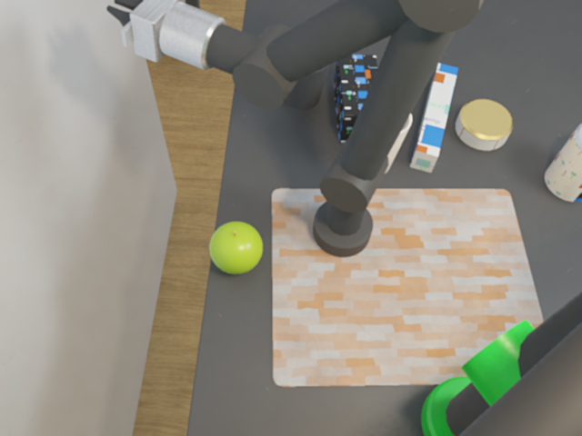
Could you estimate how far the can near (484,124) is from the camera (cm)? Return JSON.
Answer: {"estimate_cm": 90.7}
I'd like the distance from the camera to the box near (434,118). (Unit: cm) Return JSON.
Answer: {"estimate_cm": 89.9}
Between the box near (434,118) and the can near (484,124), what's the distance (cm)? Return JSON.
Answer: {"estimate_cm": 8.2}
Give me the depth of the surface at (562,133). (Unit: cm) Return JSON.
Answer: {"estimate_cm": 95.0}
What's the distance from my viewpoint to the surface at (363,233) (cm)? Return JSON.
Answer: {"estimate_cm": 79.5}
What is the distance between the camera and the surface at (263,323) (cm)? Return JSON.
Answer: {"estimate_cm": 76.1}
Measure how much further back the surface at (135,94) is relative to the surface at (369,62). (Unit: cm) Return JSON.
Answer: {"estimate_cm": 46.0}
